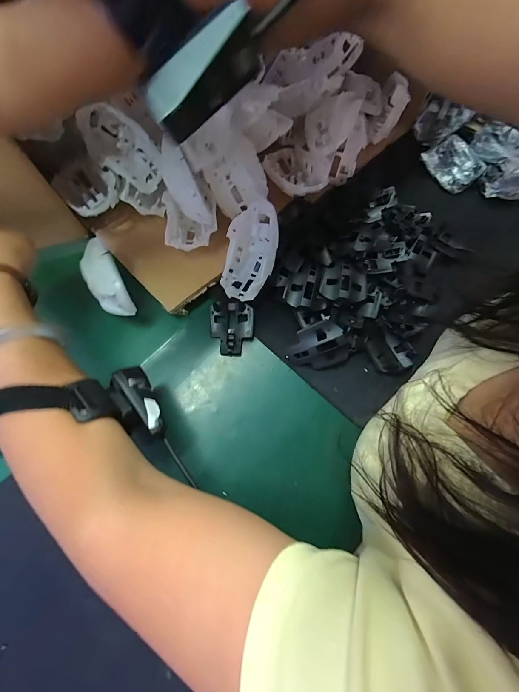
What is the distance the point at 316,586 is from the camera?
132 mm

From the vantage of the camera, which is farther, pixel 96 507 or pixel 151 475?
pixel 151 475

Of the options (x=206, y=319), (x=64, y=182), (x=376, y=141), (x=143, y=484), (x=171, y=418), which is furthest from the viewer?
(x=376, y=141)

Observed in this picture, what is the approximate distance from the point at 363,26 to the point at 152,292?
0.303 m

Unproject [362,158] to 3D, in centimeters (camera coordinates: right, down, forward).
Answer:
(17.0, -31.0, 47.8)

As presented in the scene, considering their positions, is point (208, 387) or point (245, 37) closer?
point (245, 37)

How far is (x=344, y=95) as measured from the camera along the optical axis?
389mm

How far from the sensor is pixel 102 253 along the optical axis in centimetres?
32.3

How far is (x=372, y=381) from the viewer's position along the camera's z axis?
1.091 ft

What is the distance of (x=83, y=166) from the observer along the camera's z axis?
0.402m

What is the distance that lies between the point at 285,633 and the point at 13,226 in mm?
470

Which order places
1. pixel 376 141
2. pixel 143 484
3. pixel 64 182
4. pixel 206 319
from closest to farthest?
pixel 143 484 → pixel 206 319 → pixel 64 182 → pixel 376 141

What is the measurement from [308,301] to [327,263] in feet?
0.210

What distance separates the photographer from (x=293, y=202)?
1.315 ft

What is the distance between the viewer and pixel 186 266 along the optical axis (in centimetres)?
37.8

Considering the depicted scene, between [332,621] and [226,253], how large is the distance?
0.351m

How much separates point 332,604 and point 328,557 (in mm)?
23

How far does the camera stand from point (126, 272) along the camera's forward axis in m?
0.387

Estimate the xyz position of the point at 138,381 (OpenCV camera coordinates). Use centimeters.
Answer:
(-11.2, 3.3, 26.7)

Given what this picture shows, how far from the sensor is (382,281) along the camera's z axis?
1.197 feet

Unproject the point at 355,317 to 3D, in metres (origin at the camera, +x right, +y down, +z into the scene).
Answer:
(0.109, -0.033, 0.329)

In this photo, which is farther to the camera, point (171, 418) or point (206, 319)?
point (206, 319)

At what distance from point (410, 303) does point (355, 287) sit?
0.080m
